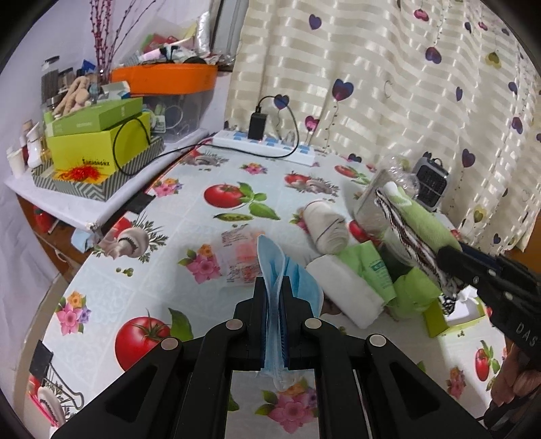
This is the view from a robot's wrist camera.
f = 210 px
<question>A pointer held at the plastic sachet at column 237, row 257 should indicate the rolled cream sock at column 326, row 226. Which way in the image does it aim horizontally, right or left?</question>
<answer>right</answer>
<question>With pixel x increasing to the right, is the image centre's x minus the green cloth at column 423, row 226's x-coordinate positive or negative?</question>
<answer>negative</answer>
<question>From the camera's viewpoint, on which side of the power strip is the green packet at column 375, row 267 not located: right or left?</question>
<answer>left</answer>
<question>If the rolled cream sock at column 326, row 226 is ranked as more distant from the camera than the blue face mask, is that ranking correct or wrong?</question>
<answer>correct</answer>
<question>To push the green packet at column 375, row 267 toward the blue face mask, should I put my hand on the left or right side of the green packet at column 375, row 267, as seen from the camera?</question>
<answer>right</answer>
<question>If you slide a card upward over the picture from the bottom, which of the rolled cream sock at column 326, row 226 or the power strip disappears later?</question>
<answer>the power strip</answer>
